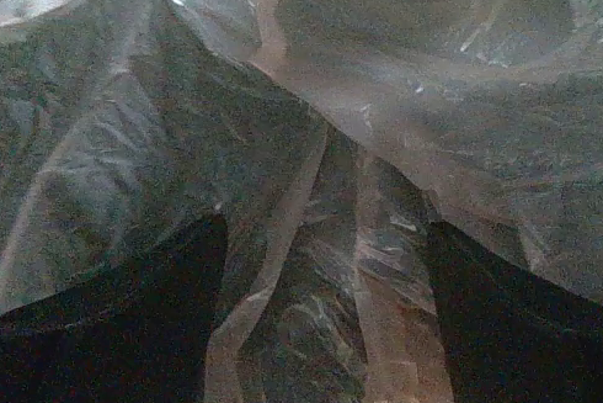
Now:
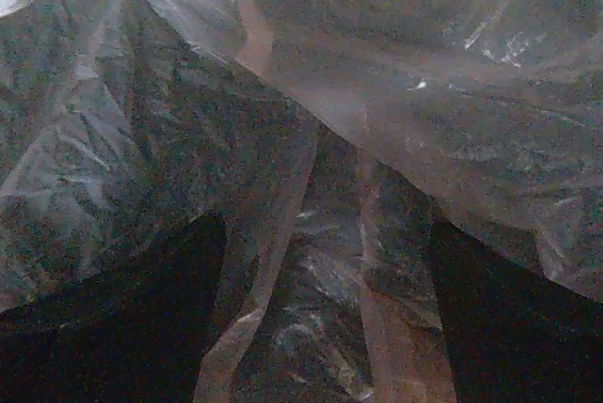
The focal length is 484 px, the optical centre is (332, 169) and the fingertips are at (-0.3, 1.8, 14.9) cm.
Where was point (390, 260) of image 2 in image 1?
[383, 248]
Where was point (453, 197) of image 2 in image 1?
[444, 191]
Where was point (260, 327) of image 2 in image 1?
[268, 305]
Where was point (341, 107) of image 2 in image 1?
[347, 107]
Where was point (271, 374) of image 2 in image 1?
[276, 349]
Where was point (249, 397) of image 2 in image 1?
[256, 369]
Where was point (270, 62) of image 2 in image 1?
[283, 65]
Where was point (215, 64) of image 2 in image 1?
[233, 67]
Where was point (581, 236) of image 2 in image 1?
[559, 225]
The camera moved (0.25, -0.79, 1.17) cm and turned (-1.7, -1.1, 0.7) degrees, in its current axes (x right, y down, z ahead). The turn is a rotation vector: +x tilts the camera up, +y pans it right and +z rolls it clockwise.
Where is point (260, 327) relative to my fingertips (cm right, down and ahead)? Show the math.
Match in image 1: (268, 305)
Lens distortion: small
Corrected for the turn = (268, 305) rotated by (1.7, 1.1, -0.7) degrees = (279, 290)
Shift in y = 290 − 327 = -37 px
Pixels from centre = 290 − 169 = 121 px
Depth = (focal length × move down − pixels from centre × move ahead) / shift = (484 × (-0.79) − 121 × 1.17) / (-37) = (-382.36 − 141.57) / (-37) = -523.93 / (-37) = 14.2 cm
Right of the camera = (x − centre x) × depth / focal length = (260 − 332) × 14.2 / 484 = -2.1 cm
Down from the camera = (y − centre y) × depth / focal length = (327 − 169) × 14.2 / 484 = 4.6 cm
Offset = (right, down, depth) − fingertips = (-2.1, 4.6, 14.2) − (-0.3, 1.8, 14.9) = (-1.8, 2.8, -0.7) cm
Would the fingertips close on that exact spot? maybe
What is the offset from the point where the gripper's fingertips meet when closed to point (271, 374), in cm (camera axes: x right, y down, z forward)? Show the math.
Match in image 1: (276, 349)
Lens distortion: small
Corrected for the turn = (276, 349) rotated by (1.7, 1.1, -0.7) degrees = (288, 333)
Shift in y = 333 − 374 = -41 px
Pixels from centre = 333 − 169 = 164 px
Depth = (focal length × move down − pixels from centre × move ahead) / shift = (484 × (-0.79) − 164 × 1.17) / (-41) = (-382.36 − 191.88) / (-41) = -574.24 / (-41) = 14.0 cm
Right of the camera = (x − centre x) × depth / focal length = (271 − 332) × 14.0 / 484 = -1.8 cm
Down from the camera = (y − centre y) × depth / focal length = (374 − 169) × 14.0 / 484 = 5.9 cm
Offset = (right, down, depth) − fingertips = (-1.8, 5.9, 14.0) − (-0.3, 1.8, 14.9) = (-1.5, 4.1, -0.9) cm
Would the fingertips close on that exact spot? no
